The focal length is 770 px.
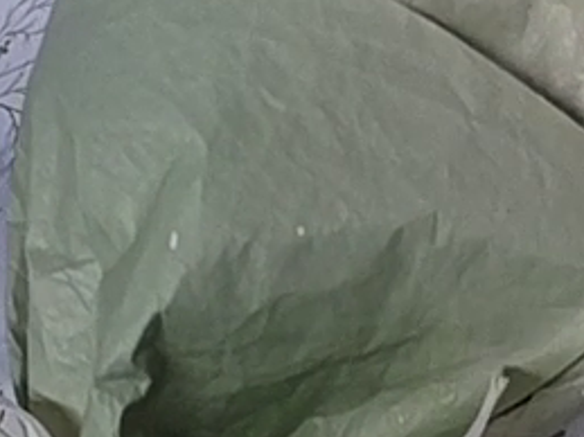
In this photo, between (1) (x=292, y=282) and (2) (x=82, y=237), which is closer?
(1) (x=292, y=282)

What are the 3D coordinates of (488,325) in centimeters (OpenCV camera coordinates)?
(4.2, 2.3, 15.9)

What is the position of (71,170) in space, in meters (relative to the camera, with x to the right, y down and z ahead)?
(-0.052, -0.012, 0.174)

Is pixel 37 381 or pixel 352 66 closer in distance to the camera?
pixel 352 66

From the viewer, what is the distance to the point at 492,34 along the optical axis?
15.8cm

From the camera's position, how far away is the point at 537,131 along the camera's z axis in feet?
0.49

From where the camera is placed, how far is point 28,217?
7.34 inches

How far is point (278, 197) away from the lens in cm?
14.7

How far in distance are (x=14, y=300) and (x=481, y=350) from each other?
12.6 centimetres

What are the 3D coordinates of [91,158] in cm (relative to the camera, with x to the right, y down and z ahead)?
(-4.5, -1.4, 16.9)

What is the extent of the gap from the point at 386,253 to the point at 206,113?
45mm

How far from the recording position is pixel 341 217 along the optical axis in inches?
5.78

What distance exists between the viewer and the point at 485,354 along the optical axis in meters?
0.16

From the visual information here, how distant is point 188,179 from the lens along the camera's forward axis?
5.93 inches

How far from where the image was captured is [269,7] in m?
0.16

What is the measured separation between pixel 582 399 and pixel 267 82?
95 millimetres

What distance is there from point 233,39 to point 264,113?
0.061 ft

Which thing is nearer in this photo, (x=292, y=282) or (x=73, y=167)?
(x=292, y=282)

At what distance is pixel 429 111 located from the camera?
0.15m

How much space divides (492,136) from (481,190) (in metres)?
0.01
